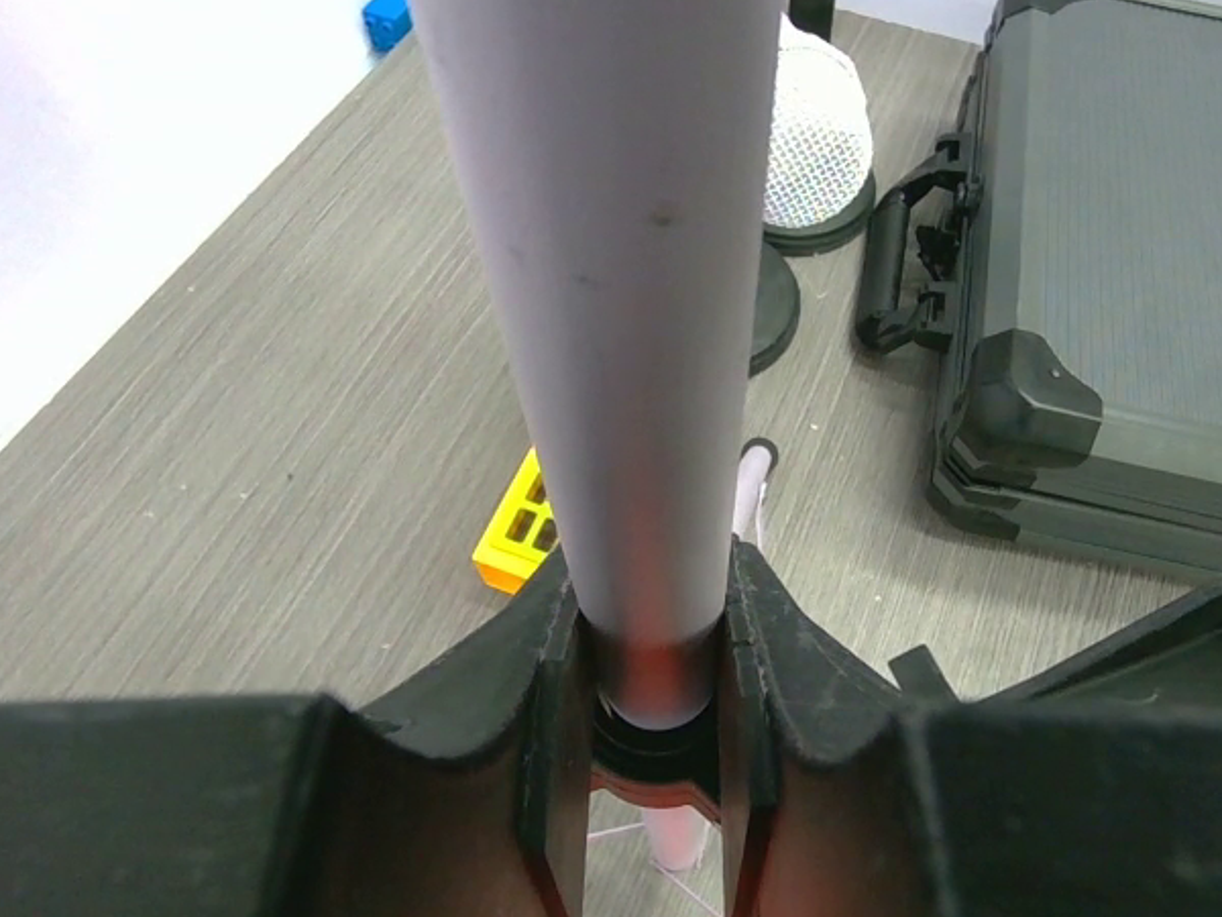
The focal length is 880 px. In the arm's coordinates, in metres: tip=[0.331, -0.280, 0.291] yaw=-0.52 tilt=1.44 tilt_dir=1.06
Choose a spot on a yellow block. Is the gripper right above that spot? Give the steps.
Yellow block: at (520, 536)
Where the gripper would land: (692, 833)
Error right in the image: about -0.081 m
Error up in the image: about 0.132 m
Image right, in the arm's axes = (cos(yaw), sin(yaw)) = (cos(-0.52), sin(-0.52)) = (0.868, -0.497)
Image up, in the arm's axes = (-sin(yaw), cos(yaw)) = (0.497, 0.868)
Move = error right * image right + error up * image up = -0.081 * (0.868, -0.497) + 0.132 * (0.497, 0.868) = (-0.005, 0.155) m
Target = tip + move = (0.331, -0.280) + (-0.005, 0.155) = (0.326, -0.125) m
Distance to move = sqrt((-0.005)^2 + 0.155^2) = 0.155 m
Lined up (within 0.02 m)? 0.155 >= 0.02, so no
